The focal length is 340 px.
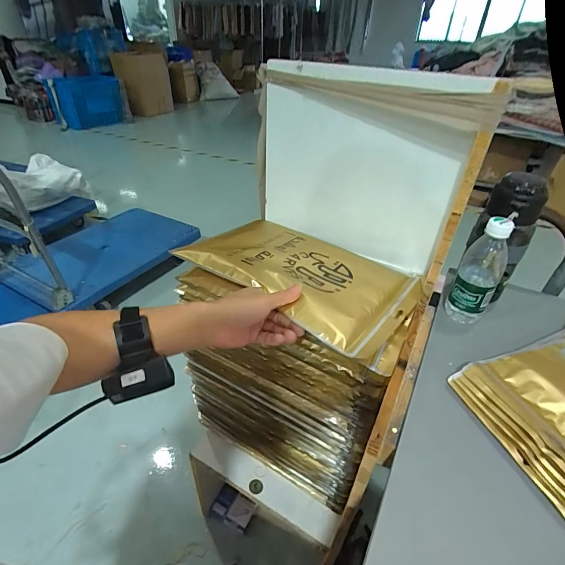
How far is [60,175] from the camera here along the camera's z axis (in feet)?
6.28

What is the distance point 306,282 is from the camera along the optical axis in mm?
503

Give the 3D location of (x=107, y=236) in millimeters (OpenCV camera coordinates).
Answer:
(-922, -243, 1788)

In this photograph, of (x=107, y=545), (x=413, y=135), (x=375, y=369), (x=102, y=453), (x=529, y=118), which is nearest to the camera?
(x=375, y=369)

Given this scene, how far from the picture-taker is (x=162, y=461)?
1032 mm

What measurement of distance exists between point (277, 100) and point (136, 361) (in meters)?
0.47

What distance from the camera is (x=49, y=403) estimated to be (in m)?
0.35

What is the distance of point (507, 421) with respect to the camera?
1.326ft

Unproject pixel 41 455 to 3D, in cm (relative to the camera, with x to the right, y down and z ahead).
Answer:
(-71.2, 51.0, 100.4)

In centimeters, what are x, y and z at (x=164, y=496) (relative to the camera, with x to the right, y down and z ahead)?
(-33.5, 60.7, 96.4)

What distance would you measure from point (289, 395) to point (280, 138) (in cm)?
45.9

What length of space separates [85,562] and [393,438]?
895 mm

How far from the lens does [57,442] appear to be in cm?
104.3

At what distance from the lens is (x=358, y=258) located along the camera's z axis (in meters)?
0.60

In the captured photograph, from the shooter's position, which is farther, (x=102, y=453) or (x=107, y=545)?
(x=102, y=453)

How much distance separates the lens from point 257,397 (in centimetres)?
61.3

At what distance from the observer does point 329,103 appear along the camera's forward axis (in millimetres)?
516

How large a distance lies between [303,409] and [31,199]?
2.05 metres

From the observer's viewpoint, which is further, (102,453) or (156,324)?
(102,453)

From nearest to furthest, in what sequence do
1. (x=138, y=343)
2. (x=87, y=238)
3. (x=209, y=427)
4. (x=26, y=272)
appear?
(x=138, y=343), (x=209, y=427), (x=26, y=272), (x=87, y=238)

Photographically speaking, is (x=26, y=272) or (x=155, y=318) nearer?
(x=155, y=318)

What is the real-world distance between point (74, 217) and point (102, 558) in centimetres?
182.7

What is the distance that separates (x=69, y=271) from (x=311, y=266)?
1.44 meters
